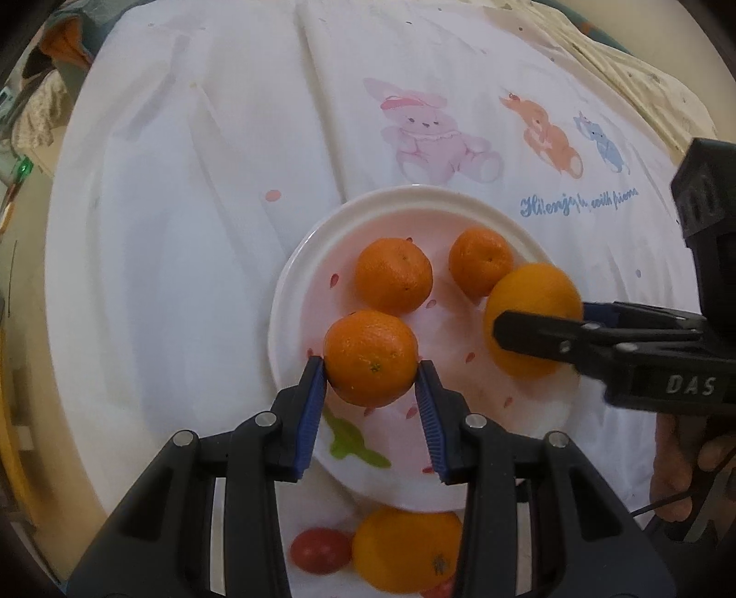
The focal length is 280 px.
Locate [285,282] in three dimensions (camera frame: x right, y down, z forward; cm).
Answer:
(-4.5, -0.7, 14.5)

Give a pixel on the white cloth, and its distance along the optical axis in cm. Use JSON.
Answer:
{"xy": [184, 230], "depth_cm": 15.2}

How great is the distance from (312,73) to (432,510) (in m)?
0.365

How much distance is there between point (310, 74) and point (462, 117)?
0.532ft

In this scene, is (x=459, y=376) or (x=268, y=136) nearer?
(x=459, y=376)

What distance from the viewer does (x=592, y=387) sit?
17.0cm

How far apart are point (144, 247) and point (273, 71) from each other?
0.730 ft

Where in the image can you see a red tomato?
[321, 550]

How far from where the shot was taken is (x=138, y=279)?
12.5 cm

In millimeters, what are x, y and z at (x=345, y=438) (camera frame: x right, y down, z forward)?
(-13, 72, 130)

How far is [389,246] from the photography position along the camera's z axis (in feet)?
0.511

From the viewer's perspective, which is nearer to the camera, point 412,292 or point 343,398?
point 343,398

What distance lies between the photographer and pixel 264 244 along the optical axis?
0.163 metres

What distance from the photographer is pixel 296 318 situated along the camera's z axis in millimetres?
144

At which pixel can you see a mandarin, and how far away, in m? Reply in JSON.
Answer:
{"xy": [370, 358], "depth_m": 0.108}

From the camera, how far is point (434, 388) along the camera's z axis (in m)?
0.097

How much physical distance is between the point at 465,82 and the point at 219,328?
0.369m

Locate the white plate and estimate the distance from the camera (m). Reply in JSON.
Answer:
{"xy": [295, 258], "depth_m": 0.150}

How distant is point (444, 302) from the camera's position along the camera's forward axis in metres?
0.182

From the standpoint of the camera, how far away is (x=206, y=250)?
0.153 metres
